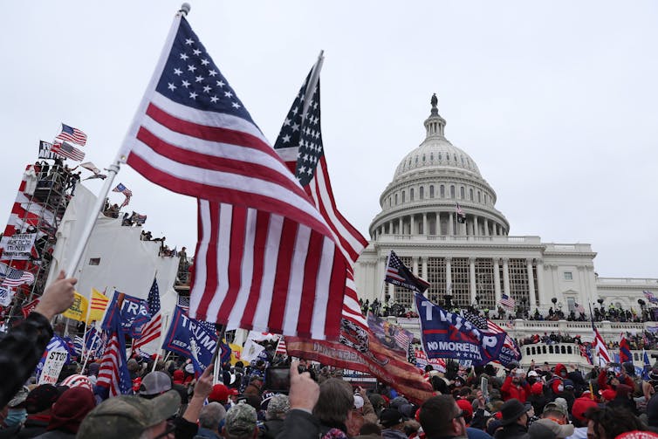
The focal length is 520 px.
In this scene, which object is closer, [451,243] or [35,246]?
[35,246]

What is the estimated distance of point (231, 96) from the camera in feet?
16.7

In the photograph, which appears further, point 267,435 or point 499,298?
point 499,298

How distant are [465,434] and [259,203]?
99.5 inches

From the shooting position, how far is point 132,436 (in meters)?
2.17

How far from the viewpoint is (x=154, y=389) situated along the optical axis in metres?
5.20

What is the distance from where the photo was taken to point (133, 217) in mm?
44594

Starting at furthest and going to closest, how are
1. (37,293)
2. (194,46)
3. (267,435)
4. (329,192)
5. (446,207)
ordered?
(446,207), (37,293), (329,192), (194,46), (267,435)

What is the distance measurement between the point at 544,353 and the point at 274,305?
31611 mm

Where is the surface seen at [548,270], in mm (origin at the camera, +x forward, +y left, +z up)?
(61906, -25916, -5977)

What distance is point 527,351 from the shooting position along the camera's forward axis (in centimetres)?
3394

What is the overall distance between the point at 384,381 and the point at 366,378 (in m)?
3.81

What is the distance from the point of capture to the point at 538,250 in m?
61.1

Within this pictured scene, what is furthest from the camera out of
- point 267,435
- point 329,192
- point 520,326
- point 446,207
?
point 446,207

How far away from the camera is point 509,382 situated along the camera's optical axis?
30.1 feet

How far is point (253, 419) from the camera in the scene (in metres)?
3.57

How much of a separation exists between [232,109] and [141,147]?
3.09ft

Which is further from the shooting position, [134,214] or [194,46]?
[134,214]

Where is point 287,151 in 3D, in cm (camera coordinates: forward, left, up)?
(638, 50, 83)

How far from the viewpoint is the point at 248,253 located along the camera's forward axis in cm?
524

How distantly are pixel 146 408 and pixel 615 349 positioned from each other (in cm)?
3902

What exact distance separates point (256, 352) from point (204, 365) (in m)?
6.53

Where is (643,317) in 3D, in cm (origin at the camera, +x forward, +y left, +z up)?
(4581, -2749, -854)
